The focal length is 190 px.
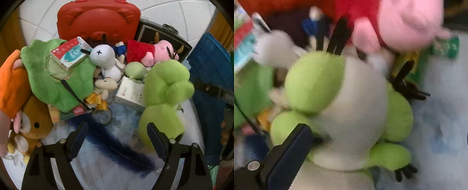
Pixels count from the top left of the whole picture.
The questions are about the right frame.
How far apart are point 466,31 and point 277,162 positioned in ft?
1.15

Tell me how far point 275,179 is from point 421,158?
0.715 feet

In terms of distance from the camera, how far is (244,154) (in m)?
0.34

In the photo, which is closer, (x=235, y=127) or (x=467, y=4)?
(x=467, y=4)

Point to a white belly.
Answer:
(345, 121)

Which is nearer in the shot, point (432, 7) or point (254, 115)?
point (432, 7)

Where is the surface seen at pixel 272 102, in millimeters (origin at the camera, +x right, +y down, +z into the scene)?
(-136, 15, 306)

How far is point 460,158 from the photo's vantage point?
0.22 meters

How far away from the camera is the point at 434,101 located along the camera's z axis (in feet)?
0.87

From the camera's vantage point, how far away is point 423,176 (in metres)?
0.23

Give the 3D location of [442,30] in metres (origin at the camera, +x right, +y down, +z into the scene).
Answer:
(0.127, -0.089, 0.230)

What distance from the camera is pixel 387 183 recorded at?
0.798ft

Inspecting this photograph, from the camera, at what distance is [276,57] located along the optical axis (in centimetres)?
25.8

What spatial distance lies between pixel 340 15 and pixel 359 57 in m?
0.07

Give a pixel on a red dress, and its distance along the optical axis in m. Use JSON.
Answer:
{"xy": [359, 8], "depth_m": 0.252}

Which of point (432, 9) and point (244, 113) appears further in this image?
point (244, 113)

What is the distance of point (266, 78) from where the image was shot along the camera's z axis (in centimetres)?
31.3

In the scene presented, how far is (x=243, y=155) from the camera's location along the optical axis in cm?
33.5

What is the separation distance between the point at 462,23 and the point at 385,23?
0.16 meters
